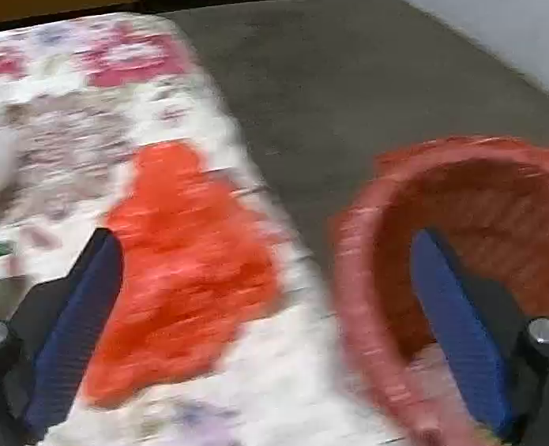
From the camera's viewpoint, the closer of the point at (2, 255) and the point at (539, 6) is the point at (2, 255).
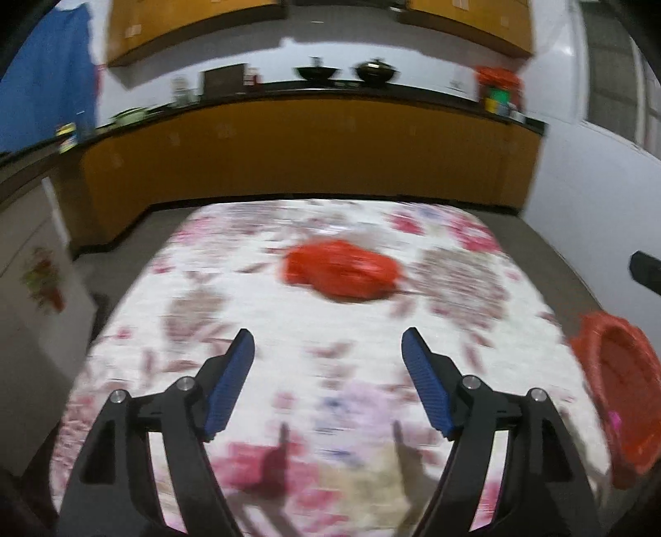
From the camera's viewpoint, the closer of the point at (510, 263) and the point at (227, 460) is the point at (227, 460).
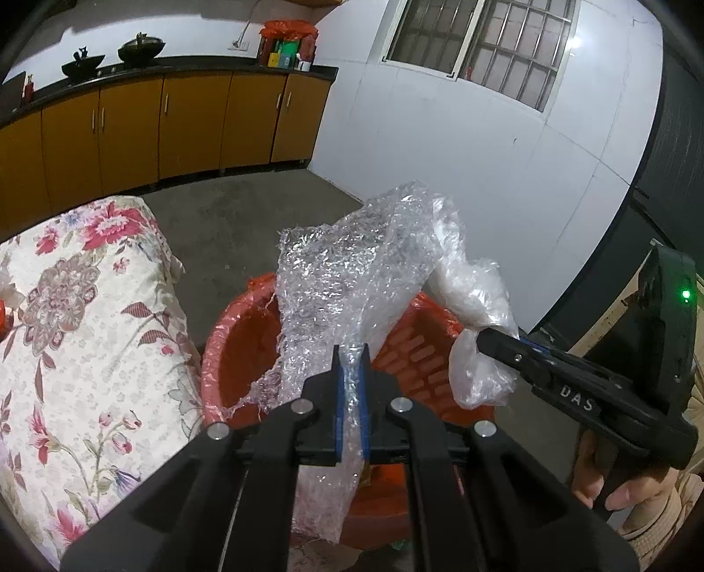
From the camera's viewpoint, the closer of the point at (281, 117) and the point at (129, 238) is the point at (129, 238).
